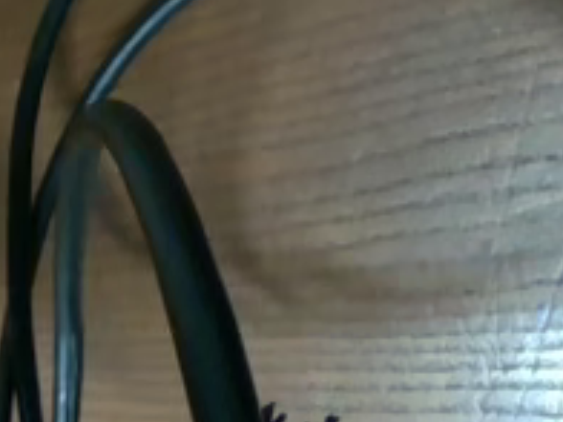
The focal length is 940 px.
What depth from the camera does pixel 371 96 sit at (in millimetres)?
162

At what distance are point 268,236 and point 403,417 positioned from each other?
0.143 feet

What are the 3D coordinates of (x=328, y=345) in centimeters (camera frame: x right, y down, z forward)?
(0.9, 2.7, 18.4)

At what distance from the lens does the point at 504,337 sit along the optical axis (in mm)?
165

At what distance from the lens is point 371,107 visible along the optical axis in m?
0.163

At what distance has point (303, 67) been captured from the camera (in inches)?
6.56

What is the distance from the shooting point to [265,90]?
17.2 cm

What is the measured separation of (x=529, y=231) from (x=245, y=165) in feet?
0.180

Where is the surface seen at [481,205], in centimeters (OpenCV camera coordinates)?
(3.4, -0.1, 15.9)

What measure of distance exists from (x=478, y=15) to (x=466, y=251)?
4.1 cm

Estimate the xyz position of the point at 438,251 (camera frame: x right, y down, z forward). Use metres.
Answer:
(0.028, 0.007, 0.166)

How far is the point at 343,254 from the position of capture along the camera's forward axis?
0.176 metres

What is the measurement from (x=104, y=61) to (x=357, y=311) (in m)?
0.071

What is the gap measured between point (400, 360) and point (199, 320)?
101 mm

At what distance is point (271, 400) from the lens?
7.73 inches

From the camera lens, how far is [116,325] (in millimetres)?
212

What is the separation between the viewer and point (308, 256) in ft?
0.590
